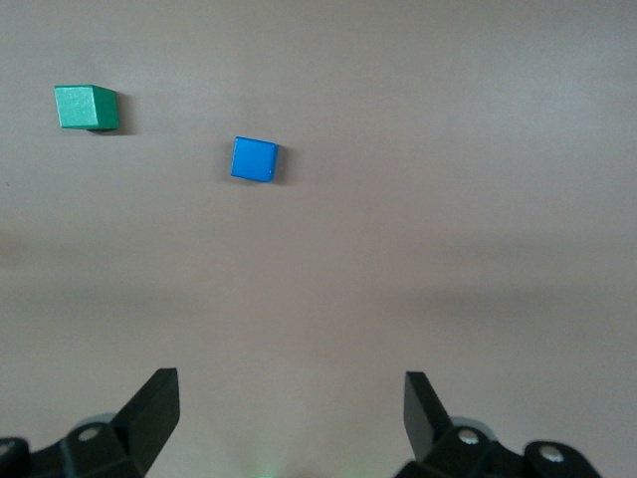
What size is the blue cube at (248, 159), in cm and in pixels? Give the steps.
Physical span ≈ 5.5 cm
Edge pixels: (232, 156), (276, 164)
Span in pixels = √((276 - 232)² + (164 - 156)²) = 45 px
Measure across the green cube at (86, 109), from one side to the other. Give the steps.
Physical span ≈ 5.2 cm
Edge pixels: (86, 85), (86, 129)
Span in pixels = 129 - 85 = 44 px
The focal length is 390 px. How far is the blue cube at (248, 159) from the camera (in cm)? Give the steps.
Distance from the camera = focal length × physical span / span in pixels = 390 × 5.5 / 45 = 47.7 cm
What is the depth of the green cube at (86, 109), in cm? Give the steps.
Distance from the camera = focal length × physical span / span in pixels = 390 × 5.2 / 44 = 46.1 cm
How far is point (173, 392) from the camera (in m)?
0.15
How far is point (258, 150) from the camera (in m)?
0.47
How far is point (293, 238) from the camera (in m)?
0.55
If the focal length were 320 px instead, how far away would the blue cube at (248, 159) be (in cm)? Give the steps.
Distance from the camera = focal length × physical span / span in pixels = 320 × 5.5 / 45 = 39.1 cm
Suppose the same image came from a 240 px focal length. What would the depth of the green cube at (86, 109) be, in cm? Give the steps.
Distance from the camera = focal length × physical span / span in pixels = 240 × 5.2 / 44 = 28.4 cm
